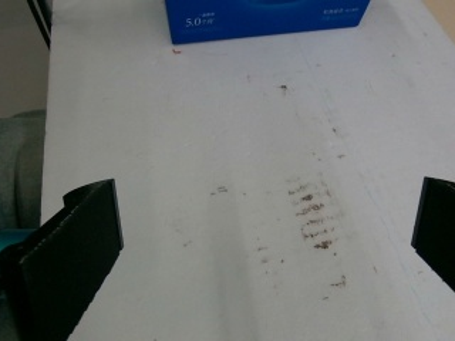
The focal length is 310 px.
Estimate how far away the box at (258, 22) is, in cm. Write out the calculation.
Physical size ≈ 24.3 cm
Edges: (168, 22), (359, 22)
Size in the image = 359 - 168 = 191 px
Depth = focal length * physical size / size in the image = 310 * 24.3 / 191 = 39.4 cm
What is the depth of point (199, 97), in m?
0.341
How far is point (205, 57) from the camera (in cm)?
36.9
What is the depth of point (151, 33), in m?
0.384
